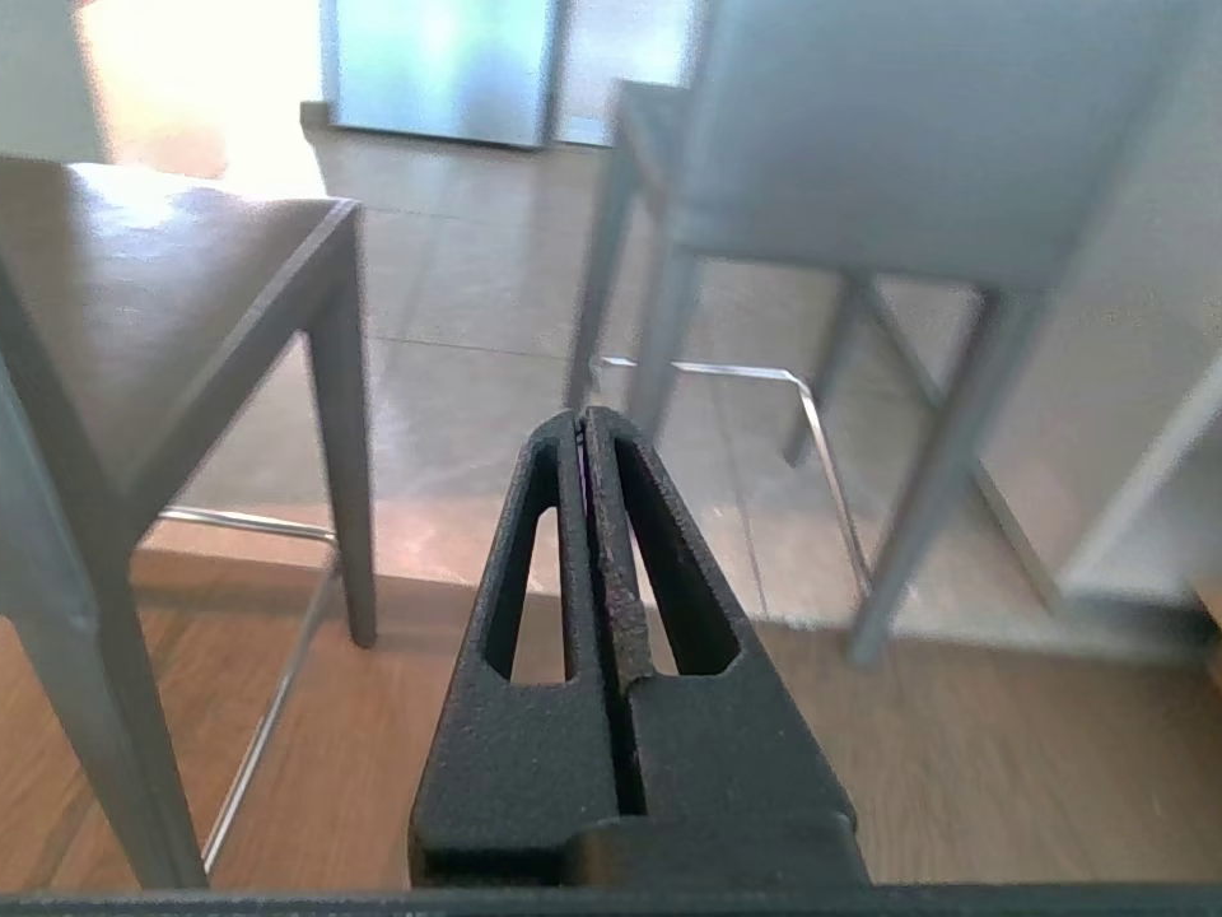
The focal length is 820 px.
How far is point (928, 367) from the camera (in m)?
1.463
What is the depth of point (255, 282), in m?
0.526
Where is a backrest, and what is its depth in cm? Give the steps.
Location: (909, 125)
Edges: (684, 144), (1125, 144)
Span in the image = 1125 - 684 = 441 px
True span ~ 35.2 cm
Distance = focal length * true span / span in the image = 820 * 35.2 / 441 = 65.5 cm
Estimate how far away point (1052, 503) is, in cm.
107.4
